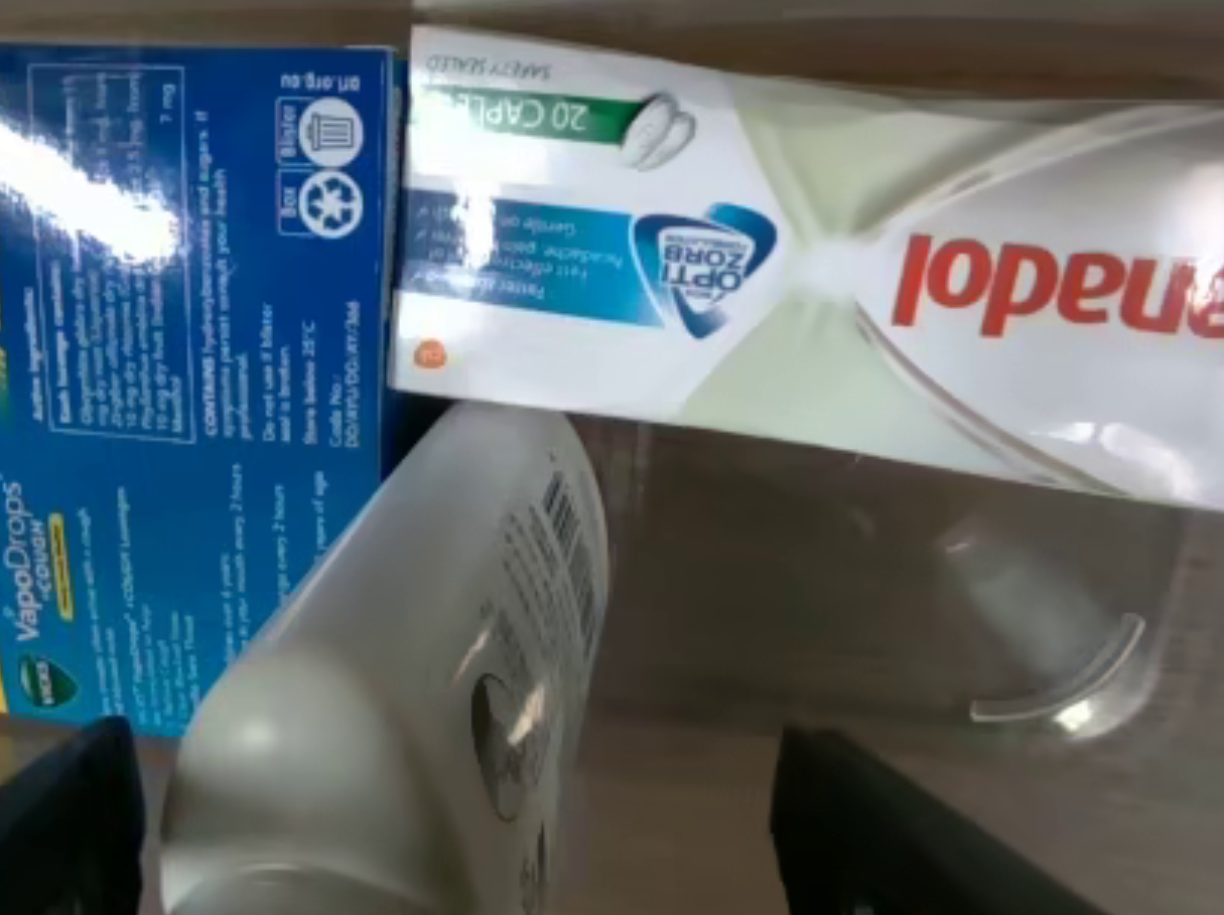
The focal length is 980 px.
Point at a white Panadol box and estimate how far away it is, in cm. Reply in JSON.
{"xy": [1026, 291], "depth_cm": 11.8}
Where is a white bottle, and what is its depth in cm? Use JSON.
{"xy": [376, 756], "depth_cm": 8.3}
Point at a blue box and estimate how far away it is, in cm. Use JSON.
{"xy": [134, 194], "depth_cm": 13.7}
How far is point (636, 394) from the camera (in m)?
0.133
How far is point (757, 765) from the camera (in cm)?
18.3
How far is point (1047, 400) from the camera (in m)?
0.122
